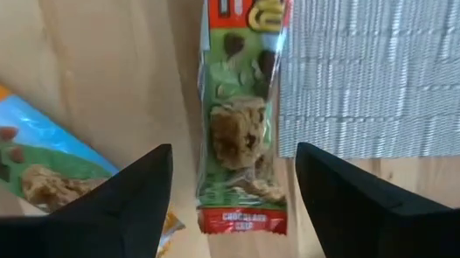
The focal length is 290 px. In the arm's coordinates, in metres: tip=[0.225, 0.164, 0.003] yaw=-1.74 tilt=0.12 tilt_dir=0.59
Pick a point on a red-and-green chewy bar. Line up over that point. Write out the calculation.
Red-and-green chewy bar: pixel (242, 114)
Spot straight below the gripper: (235, 154)
Gap right in the picture ≈ 0.002 m
Gap up in the picture ≈ 0.018 m
Picture right, in the arm's axes = (cos(yaw), sin(yaw)) = (cos(-1.74), sin(-1.74)) = (-0.168, -0.986)
Picture up, in the arm's axes = (-sin(yaw), cos(yaw)) = (0.986, -0.168)
Move = gap right × picture right + gap up × picture up = 0.002 × (-0.168, -0.986) + 0.018 × (0.986, -0.168) = (0.017, -0.005) m
New position = tip + move = (0.225, 0.164) + (0.017, -0.005) = (0.242, 0.159) m
Distance to move = √(0.017² + (-0.005)²) = 0.018 m
Lined up before the move (within 0.02 m)? 0.018 < 0.02, so yes
